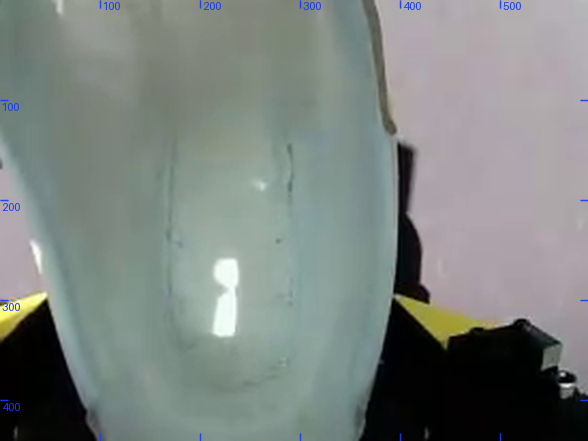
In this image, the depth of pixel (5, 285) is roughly 6.6 inches.
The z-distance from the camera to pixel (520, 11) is 7.6 inches.
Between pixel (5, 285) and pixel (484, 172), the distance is 8.7 inches.
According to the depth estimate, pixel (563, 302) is 8.2 inches from the camera.
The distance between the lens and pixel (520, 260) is 7.9 inches.
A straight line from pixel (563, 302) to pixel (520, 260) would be 1.7 inches long.
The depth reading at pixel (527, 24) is 7.6 inches.
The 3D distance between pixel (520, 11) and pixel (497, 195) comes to 3.7 inches.
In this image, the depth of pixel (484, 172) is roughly 7.7 inches.
